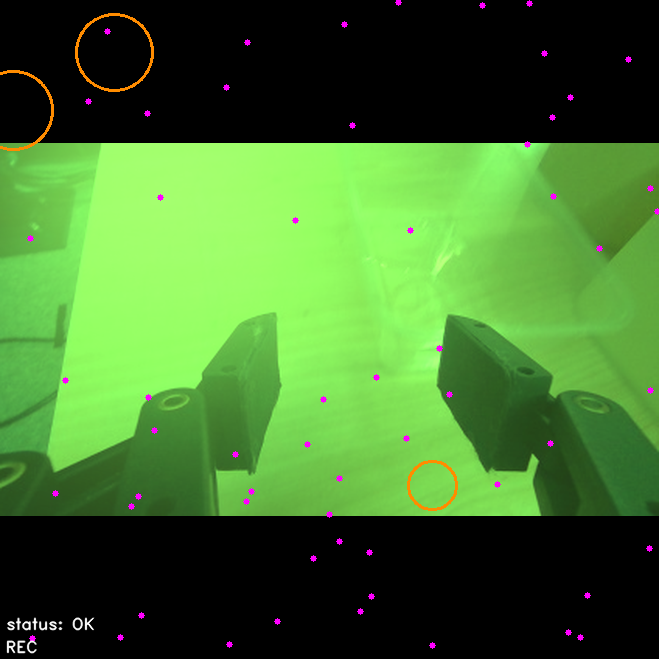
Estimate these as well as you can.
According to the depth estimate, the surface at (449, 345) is four inches from the camera.
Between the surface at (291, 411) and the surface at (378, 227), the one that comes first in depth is the surface at (291, 411).
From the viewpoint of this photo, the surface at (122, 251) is nine inches away.
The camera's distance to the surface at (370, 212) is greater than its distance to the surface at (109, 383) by four inches.
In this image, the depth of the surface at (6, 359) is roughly thirty-three inches.
